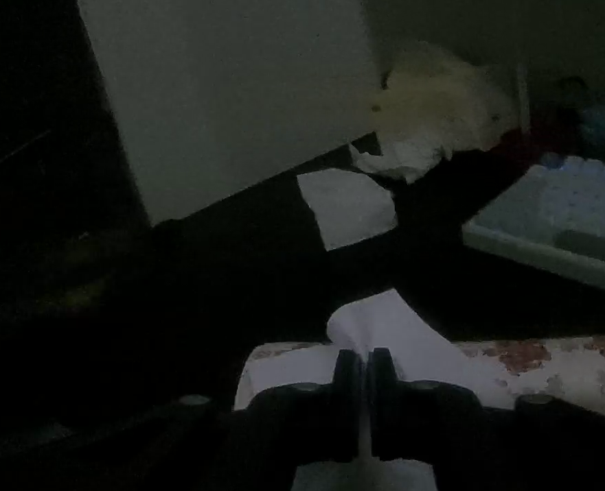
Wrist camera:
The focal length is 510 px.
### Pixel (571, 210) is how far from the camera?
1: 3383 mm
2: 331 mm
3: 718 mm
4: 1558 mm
2: 331 mm

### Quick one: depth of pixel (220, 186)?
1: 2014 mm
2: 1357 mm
2: 1357 mm

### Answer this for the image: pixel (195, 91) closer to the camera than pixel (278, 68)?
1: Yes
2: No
2: No

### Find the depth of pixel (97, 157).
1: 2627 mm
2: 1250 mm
2: 1250 mm

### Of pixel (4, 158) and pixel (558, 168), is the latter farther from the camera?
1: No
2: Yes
1: No

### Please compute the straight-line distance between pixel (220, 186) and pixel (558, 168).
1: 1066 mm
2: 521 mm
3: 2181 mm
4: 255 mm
1: 1066 mm

